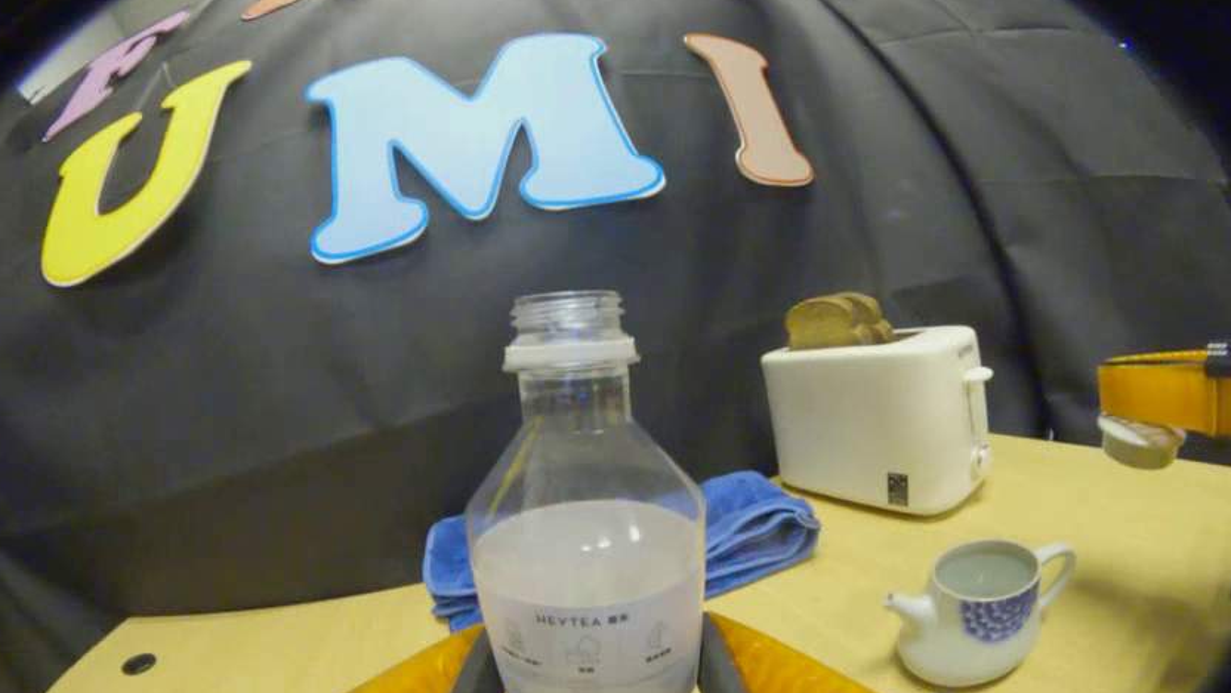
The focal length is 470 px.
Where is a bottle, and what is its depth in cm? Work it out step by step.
Location: (588, 505)
Edge pixels: (469, 550), (703, 550)
Apparent span = 703 - 469 = 234 px
Actual span ~ 5.4 cm
Depth = focal length * actual span / apparent span = 470 * 5.4 / 234 = 10.8 cm
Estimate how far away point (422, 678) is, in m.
0.095
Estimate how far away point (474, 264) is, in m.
0.411
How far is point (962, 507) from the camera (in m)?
0.330
